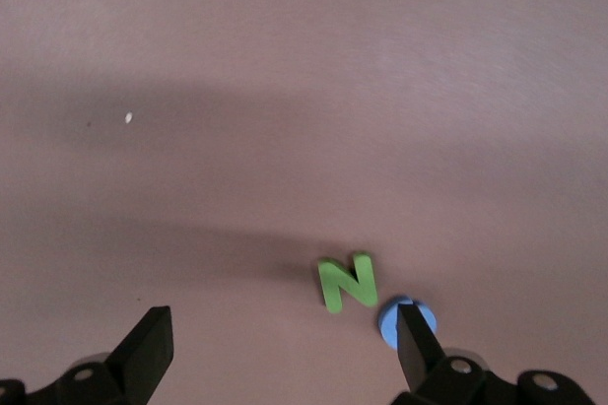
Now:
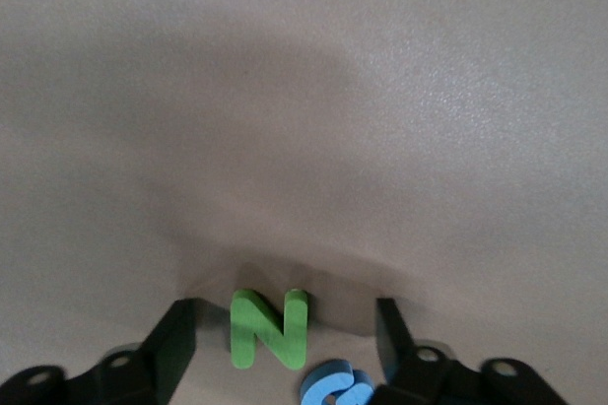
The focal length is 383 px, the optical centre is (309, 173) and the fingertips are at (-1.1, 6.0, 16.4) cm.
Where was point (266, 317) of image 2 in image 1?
[344, 272]
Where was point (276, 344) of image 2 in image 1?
[355, 290]
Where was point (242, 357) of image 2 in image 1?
[334, 303]
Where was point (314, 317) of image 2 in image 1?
[378, 268]
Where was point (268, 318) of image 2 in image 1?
[346, 273]
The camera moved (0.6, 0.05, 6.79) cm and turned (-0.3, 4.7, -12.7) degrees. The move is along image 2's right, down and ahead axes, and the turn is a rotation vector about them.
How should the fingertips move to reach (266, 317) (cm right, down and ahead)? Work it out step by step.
Match in image 1: (344, 272)
Lens distortion: small
Without the rotation = (344, 272) rotated by (0.3, -4.7, 12.7) degrees = (290, 271)
Disparity in y = 271 - 317 = -46 px
Pixels from centre = 271 - 173 = 98 px
Depth = (focal length * move down - pixels from centre * move ahead) / disparity = (383 * 0.05 - 98 * 6.79) / (-46) = (19.15 - 665.42) / (-46) = -646.27 / (-46) = 14.0 cm
Right of the camera = (x - centre x) * depth / focal length = (266 - 309) * 14.0 / 383 = -1.6 cm
Down from the camera = (y - centre y) * depth / focal length = (317 - 173) * 14.0 / 383 = 5.3 cm
Offset = (right, down, depth) - fingertips = (-1.6, 5.3, 14.0) - (-1.1, 6.0, 16.4) = (-0.5, -0.7, -2.4) cm
Is that point where the fingertips would close? yes
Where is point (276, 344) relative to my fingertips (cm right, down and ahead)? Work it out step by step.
Match in image 1: (355, 290)
Lens distortion: small
Without the rotation = (355, 290) rotated by (0.3, -4.7, 12.7) degrees = (297, 291)
Disparity in y = 291 - 344 = -53 px
Pixels from centre = 291 - 173 = 118 px
Depth = (focal length * move down - pixels from centre * move ahead) / disparity = (383 * 0.05 - 118 * 6.79) / (-53) = (19.15 - 801.22) / (-53) = -782.07 / (-53) = 14.8 cm
Right of the camera = (x - centre x) * depth / focal length = (276 - 309) * 14.8 / 383 = -1.3 cm
Down from the camera = (y - centre y) * depth / focal length = (344 - 173) * 14.8 / 383 = 6.6 cm
Offset = (right, down, depth) - fingertips = (-1.3, 6.6, 14.8) - (-1.1, 6.0, 16.4) = (-0.2, 0.6, -1.6) cm
Is that point where the fingertips would close? yes
